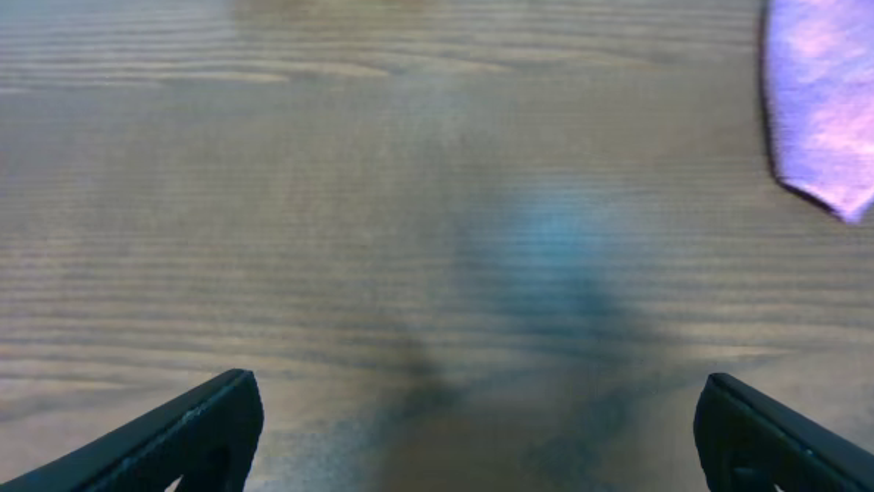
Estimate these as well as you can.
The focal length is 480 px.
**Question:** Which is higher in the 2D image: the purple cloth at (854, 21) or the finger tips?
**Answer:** The purple cloth at (854, 21) is higher in the 2D image.

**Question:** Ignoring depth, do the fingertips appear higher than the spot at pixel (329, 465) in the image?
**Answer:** Yes.

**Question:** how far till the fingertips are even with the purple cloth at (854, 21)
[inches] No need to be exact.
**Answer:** Looks like 10 in.

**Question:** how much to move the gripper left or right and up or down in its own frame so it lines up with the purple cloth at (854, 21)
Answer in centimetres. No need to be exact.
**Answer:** You'd move 24 cm right and 6 cm up.

